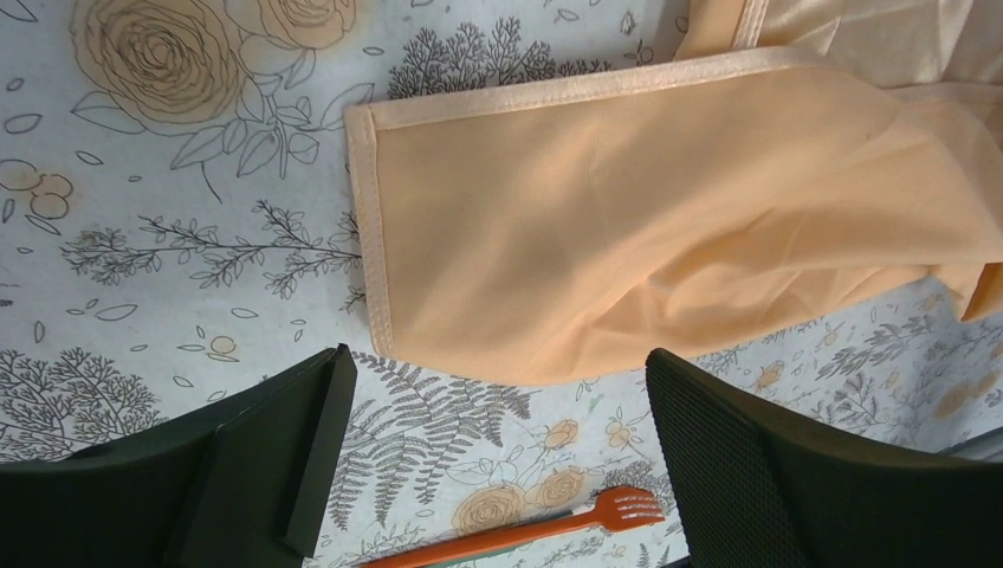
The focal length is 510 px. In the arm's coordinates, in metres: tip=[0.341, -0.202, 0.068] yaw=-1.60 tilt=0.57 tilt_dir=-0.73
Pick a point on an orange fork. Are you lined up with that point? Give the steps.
Orange fork: at (628, 509)
Where the gripper would land: (460, 304)
Gap right in the picture ≈ 0.098 m
Gap up in the picture ≈ -0.157 m
Picture right, in the arm's axes = (cos(yaw), sin(yaw)) = (cos(-1.60), sin(-1.60)) = (-0.029, -1.000)
Picture up, in the arm's axes = (-sin(yaw), cos(yaw)) = (1.000, -0.029)
Move = gap right · picture right + gap up · picture up = 0.098 · (-0.029, -1.000) + (-0.157) · (1.000, -0.029) = (-0.160, -0.093) m
Target = tip + move = (0.341, -0.202) + (-0.160, -0.093) = (0.181, -0.295) m
Distance to move = √((-0.160)² + (-0.093)²) = 0.185 m
Lined up (within 0.02 m)? 0.185 ≥ 0.02, so no
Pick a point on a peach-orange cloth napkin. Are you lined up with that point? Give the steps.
Peach-orange cloth napkin: at (677, 204)
Where the gripper would land: (460, 304)
Gap right in the picture ≈ 0.076 m
Gap up in the picture ≈ 0.031 m
Picture right, in the arm's axes = (cos(yaw), sin(yaw)) = (cos(-1.60), sin(-1.60)) = (-0.029, -1.000)
Picture up, in the arm's axes = (-sin(yaw), cos(yaw)) = (1.000, -0.029)
Move = gap right · picture right + gap up · picture up = 0.076 · (-0.029, -1.000) + 0.031 · (1.000, -0.029) = (0.029, -0.077) m
Target = tip + move = (0.341, -0.202) + (0.029, -0.077) = (0.370, -0.279) m
Distance to move = √(0.029² + (-0.077)²) = 0.082 m
Lined up (within 0.02 m)? 0.082 ≥ 0.02, so no
